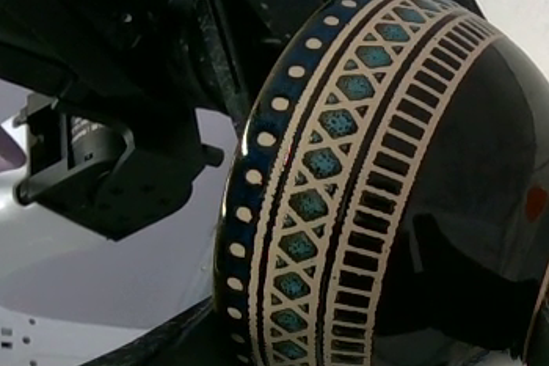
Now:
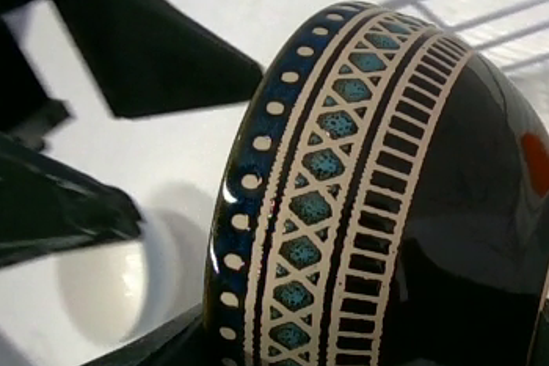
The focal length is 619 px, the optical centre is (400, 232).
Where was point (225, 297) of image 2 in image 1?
moved
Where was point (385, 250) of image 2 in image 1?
moved
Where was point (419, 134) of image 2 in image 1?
moved
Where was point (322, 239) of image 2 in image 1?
moved
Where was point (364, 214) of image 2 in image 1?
moved
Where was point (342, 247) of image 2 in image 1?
moved
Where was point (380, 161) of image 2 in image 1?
moved
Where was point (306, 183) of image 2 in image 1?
moved
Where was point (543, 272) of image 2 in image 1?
moved
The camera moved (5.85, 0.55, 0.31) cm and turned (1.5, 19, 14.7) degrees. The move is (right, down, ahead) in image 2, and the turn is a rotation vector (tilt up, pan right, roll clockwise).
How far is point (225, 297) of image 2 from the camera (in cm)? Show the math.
In image 1: it moved, so can't triangulate
Depth ≈ 11.5 cm
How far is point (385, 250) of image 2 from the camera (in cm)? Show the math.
In image 1: it moved, so can't triangulate
Depth ≈ 11.2 cm
